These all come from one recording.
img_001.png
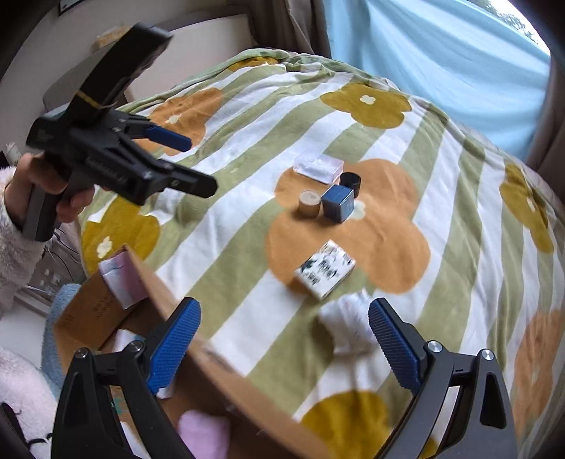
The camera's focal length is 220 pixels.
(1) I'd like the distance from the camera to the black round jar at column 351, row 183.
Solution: approx. 317mm
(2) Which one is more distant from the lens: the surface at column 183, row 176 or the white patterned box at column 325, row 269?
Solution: the white patterned box at column 325, row 269
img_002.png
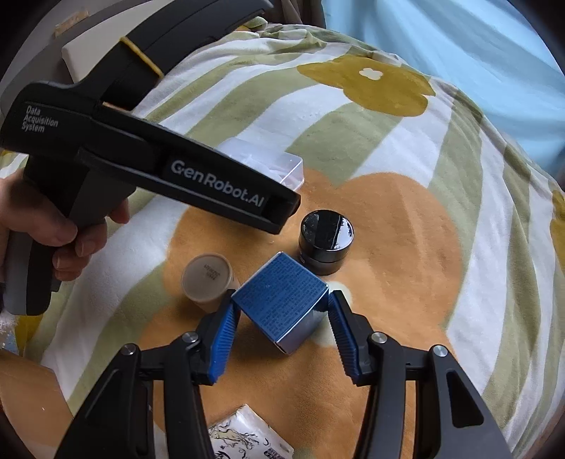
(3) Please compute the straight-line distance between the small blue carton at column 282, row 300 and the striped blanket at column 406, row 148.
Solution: approx. 210mm
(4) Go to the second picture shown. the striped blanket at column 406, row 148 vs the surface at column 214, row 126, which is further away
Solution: the surface at column 214, row 126
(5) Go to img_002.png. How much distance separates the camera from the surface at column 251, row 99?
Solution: approx. 238mm
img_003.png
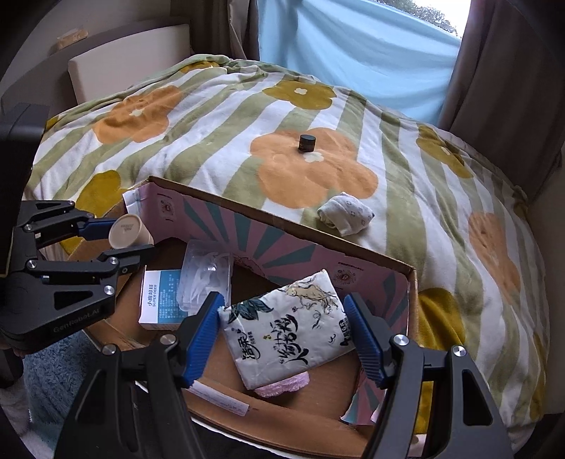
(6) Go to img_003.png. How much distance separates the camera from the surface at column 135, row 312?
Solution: approx. 205mm
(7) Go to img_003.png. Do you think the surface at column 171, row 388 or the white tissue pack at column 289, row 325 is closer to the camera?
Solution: the surface at column 171, row 388
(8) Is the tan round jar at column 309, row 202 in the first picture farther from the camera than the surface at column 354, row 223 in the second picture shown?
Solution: yes
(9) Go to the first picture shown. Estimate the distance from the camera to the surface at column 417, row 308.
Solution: approx. 216mm
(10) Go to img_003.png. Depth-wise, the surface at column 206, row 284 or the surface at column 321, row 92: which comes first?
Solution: the surface at column 206, row 284
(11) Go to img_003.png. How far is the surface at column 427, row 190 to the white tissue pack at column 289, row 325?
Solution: approx. 455mm
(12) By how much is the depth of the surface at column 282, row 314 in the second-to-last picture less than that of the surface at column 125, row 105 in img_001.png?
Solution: 352mm
